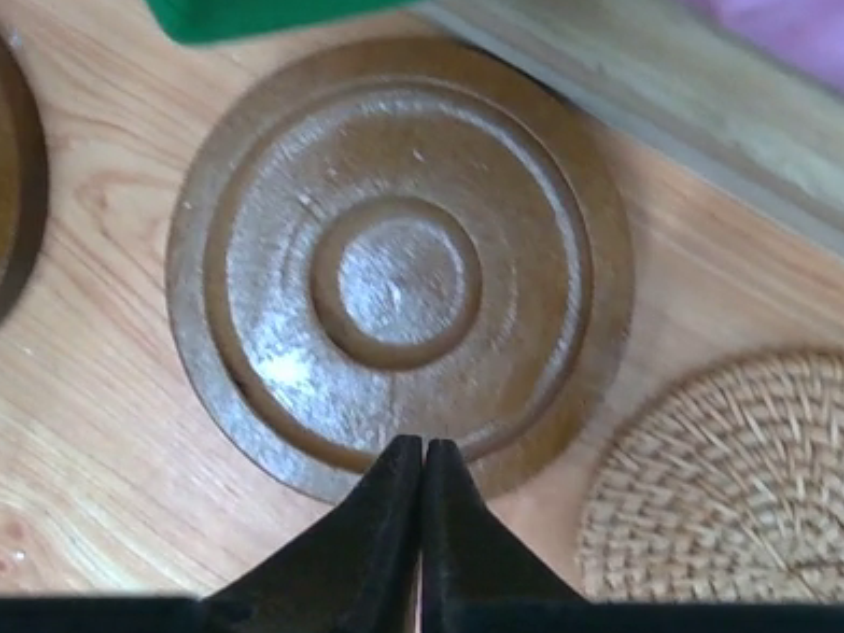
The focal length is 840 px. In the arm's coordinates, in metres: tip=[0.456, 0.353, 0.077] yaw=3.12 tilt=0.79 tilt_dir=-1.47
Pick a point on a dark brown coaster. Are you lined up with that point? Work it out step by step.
Dark brown coaster: pixel (401, 246)
Where the gripper would land if lowered straight down: (456, 417)
Offset right in the picture ~ -0.013 m
Offset up in the picture ~ 0.040 m
Picture right, in the arm's axes = (cos(yaw), sin(yaw)) = (cos(3.12), sin(3.12)) = (-1.000, 0.022)
Picture up, in the arm's axes = (-sin(yaw), cos(yaw)) = (-0.022, -1.000)
Move = offset right * picture right + offset up * picture up = -0.013 * (-1.000, 0.022) + 0.040 * (-0.022, -1.000) = (0.012, -0.040) m
Goal = tip + move = (0.456, 0.353) + (0.012, -0.040) = (0.468, 0.313) m
Length of the move = sqrt(0.012**2 + (-0.040)**2) = 0.042 m
Lined up (within 0.02 m)? 0.042 >= 0.02, so no
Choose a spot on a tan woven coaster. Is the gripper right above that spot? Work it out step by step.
Tan woven coaster: pixel (802, 474)
Where the gripper would land if lowered straight down: (456, 417)
Offset right in the picture ~ 0.080 m
Offset up in the picture ~ -0.012 m
Picture right, in the arm's axes = (cos(yaw), sin(yaw)) = (cos(3.12), sin(3.12)) = (-1.000, 0.022)
Picture up, in the arm's axes = (-sin(yaw), cos(yaw)) = (-0.022, -1.000)
Move = offset right * picture right + offset up * picture up = 0.080 * (-1.000, 0.022) + (-0.012) * (-0.022, -1.000) = (-0.080, 0.014) m
Goal = tip + move = (0.456, 0.353) + (-0.080, 0.014) = (0.376, 0.367) m
Length of the move = sqrt((-0.080)**2 + 0.014**2) = 0.081 m
Lined up (within 0.02 m)? 0.081 >= 0.02, so no
